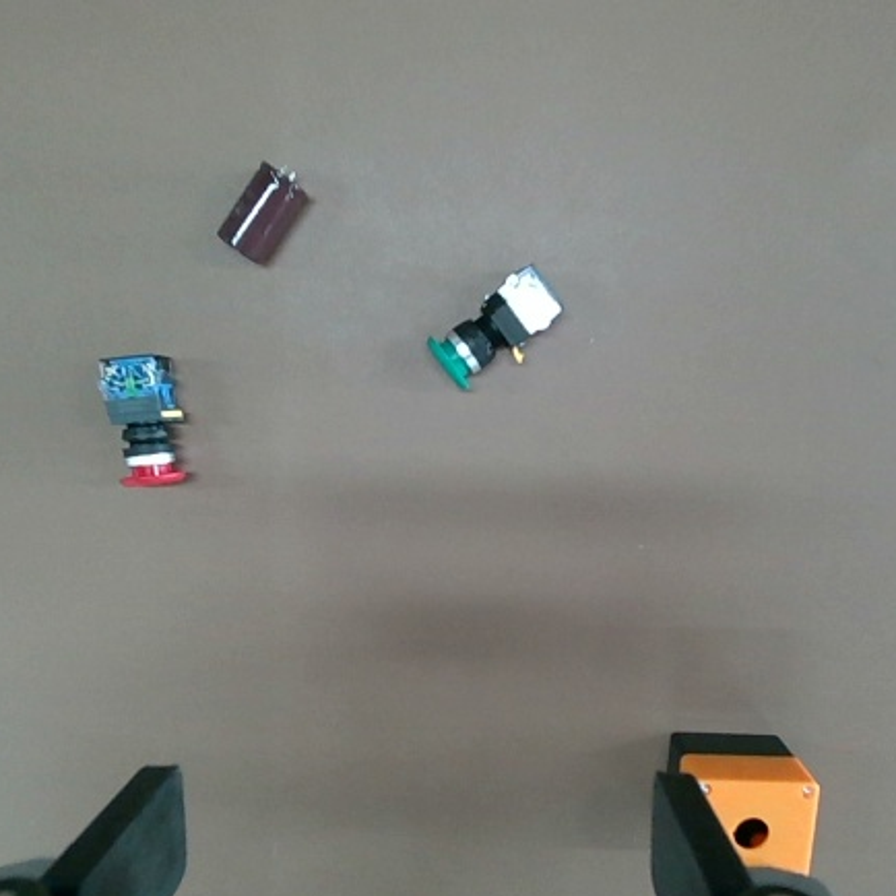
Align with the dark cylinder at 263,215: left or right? Left.
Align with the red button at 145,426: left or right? Left.
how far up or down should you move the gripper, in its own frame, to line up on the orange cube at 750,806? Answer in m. 0.166 meters down.
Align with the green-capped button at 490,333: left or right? Right.
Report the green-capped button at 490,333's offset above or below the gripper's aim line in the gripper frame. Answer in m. 0.121 meters up.
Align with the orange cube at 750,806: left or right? Right.
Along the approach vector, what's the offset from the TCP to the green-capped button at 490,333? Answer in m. About 0.328 meters.
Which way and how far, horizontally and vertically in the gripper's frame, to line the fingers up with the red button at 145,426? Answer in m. 0.189 meters left, 0.066 meters up.
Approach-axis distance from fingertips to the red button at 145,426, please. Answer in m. About 0.333 meters.
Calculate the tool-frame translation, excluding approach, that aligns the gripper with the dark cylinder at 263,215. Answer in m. 0.110 meters left, 0.188 meters up.
